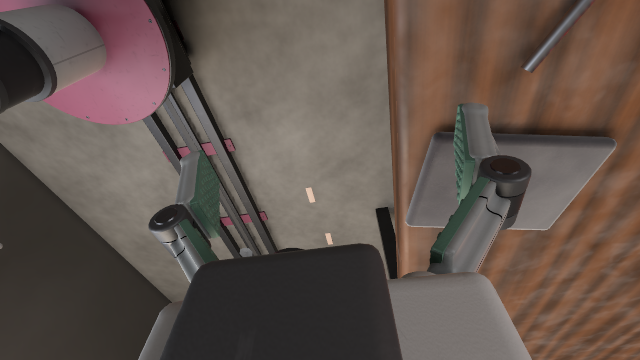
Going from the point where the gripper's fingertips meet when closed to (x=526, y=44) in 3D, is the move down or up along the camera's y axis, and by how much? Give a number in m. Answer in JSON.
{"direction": "up", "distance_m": 0.090}

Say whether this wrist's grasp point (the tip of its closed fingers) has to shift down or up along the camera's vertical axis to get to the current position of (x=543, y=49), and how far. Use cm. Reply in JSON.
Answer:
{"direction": "up", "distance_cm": 8.0}

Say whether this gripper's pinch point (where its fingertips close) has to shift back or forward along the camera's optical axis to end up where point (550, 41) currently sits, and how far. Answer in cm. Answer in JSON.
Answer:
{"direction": "forward", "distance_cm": 4.9}

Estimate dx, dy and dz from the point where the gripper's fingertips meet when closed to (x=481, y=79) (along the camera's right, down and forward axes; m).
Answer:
(0.137, -0.068, 0.083)

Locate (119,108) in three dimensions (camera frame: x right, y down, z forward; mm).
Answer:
(-591, -211, 812)

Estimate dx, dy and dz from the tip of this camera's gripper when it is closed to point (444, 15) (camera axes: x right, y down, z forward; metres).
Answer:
(0.091, -0.106, 0.053)

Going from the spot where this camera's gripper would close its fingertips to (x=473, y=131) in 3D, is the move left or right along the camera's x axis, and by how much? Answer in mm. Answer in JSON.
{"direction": "right", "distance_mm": 62}

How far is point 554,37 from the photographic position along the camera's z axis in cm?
20.5

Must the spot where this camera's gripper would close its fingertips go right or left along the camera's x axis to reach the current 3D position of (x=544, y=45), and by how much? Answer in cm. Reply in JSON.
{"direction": "right", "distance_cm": 16.7}

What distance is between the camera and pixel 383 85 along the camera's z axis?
1.03m

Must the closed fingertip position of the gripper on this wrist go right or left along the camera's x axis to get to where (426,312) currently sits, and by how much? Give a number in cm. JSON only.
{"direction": "right", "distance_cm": 1.7}

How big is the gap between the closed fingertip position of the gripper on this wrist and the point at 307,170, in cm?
112.2

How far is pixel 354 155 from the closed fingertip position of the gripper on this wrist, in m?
1.08

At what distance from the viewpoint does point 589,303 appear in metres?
0.48

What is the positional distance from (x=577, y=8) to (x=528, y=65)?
42mm

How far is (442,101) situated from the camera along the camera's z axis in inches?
9.94

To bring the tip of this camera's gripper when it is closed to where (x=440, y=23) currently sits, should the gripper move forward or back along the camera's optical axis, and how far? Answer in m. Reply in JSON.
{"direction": "forward", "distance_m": 0.056}

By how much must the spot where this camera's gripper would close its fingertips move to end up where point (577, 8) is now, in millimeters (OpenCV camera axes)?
(177, -101, 36)
